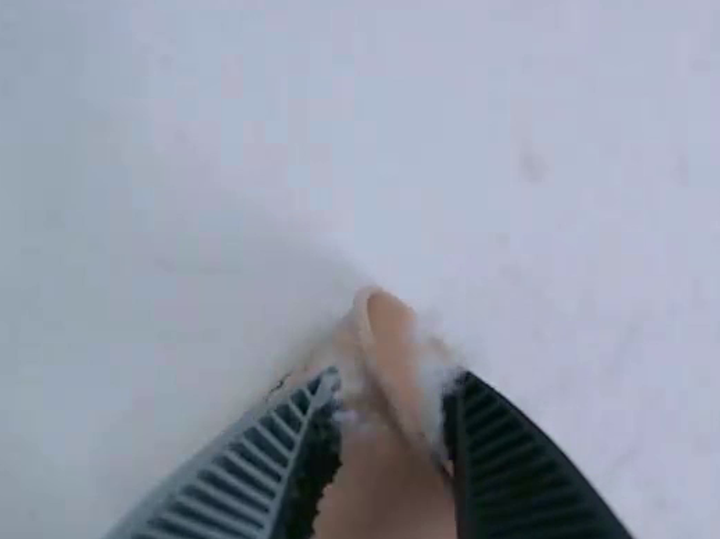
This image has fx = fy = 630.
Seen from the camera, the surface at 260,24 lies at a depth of 0.166 metres.
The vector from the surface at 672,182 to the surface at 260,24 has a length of 0.113 metres.
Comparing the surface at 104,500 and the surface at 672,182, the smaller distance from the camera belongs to the surface at 672,182.
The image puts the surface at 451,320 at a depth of 0.170 metres.
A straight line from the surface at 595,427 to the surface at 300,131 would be 0.112 metres long.
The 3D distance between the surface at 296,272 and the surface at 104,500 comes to 0.088 metres.
